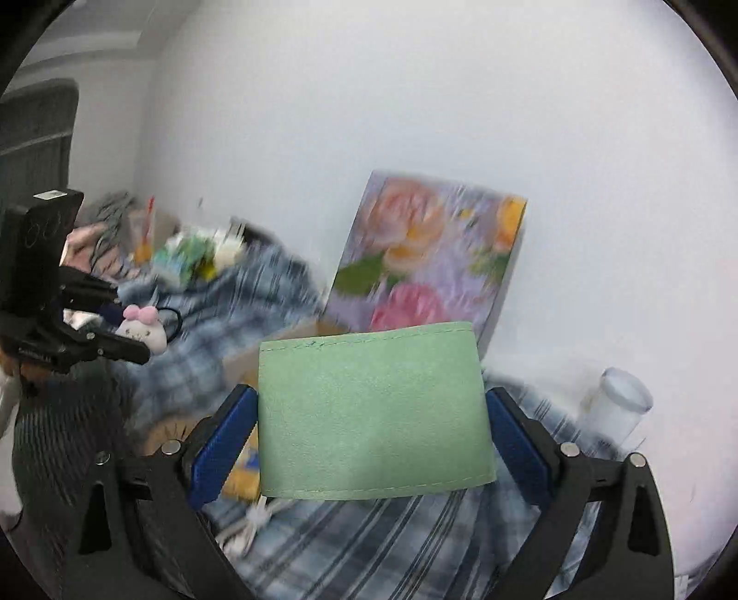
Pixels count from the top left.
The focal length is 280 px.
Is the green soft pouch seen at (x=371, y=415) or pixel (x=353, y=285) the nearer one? The green soft pouch seen at (x=371, y=415).
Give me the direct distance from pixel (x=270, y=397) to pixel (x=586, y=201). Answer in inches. Roughly 20 inches.
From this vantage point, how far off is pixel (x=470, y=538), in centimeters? Roughly 18 centimeters.
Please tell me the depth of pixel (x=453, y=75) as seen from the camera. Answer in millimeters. Roughly 387 millimeters.
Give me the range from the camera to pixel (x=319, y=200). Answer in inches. Roughly 25 inches.
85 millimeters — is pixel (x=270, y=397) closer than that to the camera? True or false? False.
